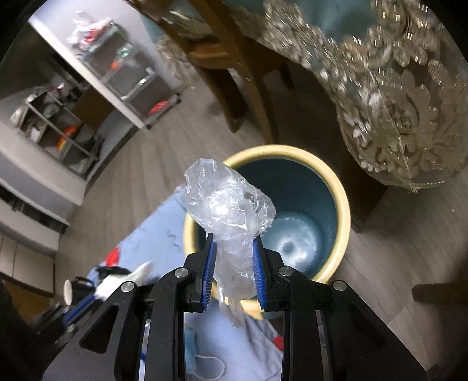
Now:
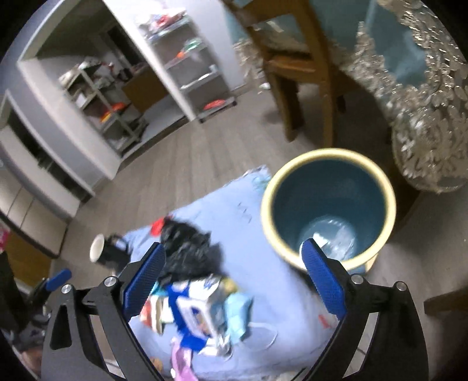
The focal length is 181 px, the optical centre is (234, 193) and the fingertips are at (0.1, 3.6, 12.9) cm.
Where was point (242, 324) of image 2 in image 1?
[190, 356]
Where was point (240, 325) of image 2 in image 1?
[189, 357]
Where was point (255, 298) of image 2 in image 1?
[199, 332]
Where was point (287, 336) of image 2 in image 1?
[238, 366]
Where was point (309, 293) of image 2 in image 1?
[257, 322]
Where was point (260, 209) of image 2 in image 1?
[183, 236]
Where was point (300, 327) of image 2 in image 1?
[249, 358]
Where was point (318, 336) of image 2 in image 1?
[273, 363]
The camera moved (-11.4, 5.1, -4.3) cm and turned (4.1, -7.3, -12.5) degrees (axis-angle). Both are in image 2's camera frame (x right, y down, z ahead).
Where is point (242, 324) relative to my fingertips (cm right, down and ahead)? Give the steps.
In image 1: (190, 356)
Lens distortion: too large to triangulate
Depth ≈ 22.4 cm
Right of the camera ≈ 1.2 cm
Down from the camera ≈ 20.0 cm
Offset = (right, down, depth) − fingertips = (1.2, 20.0, 22.4) − (0.1, 3.6, 12.9) = (1.1, 16.4, 9.5) cm
Between the fingers? no
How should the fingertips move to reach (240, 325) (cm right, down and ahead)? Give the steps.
In image 1: (189, 357)
Lens distortion: too large to triangulate
Depth ≈ 22.2 cm
Right of the camera ≈ 0.9 cm
Down from the camera ≈ 20.2 cm
Offset = (right, down, depth) − fingertips = (0.9, 20.2, 22.2) − (0.1, 3.6, 12.9) = (0.8, 16.6, 9.3) cm
Between the fingers? no
